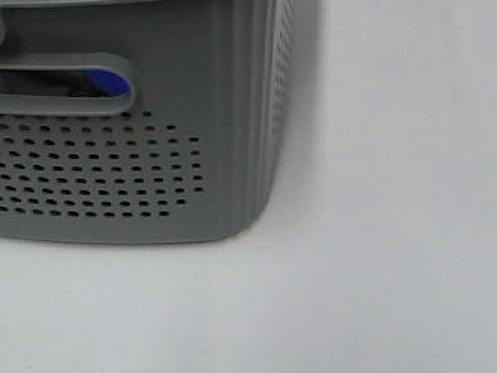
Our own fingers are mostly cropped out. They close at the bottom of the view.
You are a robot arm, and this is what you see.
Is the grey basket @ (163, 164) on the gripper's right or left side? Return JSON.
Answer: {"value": "left"}
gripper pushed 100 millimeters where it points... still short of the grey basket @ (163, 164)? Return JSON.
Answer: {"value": true}
